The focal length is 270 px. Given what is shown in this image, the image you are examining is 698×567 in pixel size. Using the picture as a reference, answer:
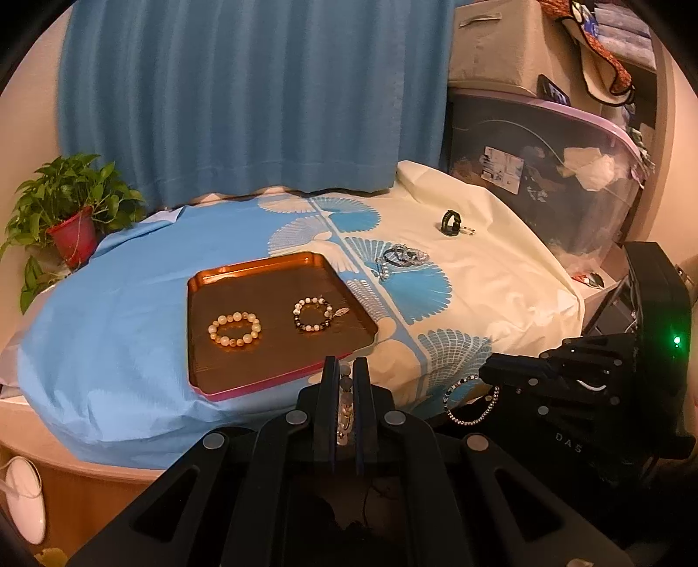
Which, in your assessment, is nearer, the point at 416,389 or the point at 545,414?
the point at 545,414

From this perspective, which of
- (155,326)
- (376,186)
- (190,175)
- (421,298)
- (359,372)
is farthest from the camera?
(376,186)

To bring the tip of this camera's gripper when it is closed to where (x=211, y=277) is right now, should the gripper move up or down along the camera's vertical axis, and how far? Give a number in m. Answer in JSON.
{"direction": "up", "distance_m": 0.068}

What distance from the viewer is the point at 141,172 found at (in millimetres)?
535

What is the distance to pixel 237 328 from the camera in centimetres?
35.1

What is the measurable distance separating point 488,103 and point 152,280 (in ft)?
3.21

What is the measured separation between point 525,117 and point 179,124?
0.93 m

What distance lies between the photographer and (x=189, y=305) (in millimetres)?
365

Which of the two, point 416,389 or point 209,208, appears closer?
point 416,389

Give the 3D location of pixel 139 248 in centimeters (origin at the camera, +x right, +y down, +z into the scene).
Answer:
(-50.6, -11.6, 50.5)

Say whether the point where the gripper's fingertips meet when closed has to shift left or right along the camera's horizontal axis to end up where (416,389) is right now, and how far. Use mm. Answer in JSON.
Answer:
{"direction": "right", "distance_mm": 97}

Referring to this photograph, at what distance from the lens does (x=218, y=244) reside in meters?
0.53

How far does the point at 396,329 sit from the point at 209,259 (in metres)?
0.38

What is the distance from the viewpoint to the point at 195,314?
0.37 meters

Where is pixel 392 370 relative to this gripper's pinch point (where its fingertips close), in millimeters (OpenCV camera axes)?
(58, 59, 196)

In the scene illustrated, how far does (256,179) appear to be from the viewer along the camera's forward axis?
72.6 centimetres

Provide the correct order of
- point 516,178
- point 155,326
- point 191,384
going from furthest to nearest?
point 516,178, point 155,326, point 191,384

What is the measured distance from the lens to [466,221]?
0.72m

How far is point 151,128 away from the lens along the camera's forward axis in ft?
1.61

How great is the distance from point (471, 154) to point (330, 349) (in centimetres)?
79.2

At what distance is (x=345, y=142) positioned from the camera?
2.312ft

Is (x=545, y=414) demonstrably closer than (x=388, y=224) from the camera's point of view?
Yes

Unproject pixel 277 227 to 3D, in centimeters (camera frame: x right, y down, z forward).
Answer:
(-16.7, -16.5, 60.9)

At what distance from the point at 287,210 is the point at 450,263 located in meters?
0.44

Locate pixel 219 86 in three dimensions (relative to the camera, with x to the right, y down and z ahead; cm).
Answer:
(-35.4, -58.0, 50.9)

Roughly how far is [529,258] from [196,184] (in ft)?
3.20

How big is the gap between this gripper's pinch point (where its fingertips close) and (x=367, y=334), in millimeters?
236
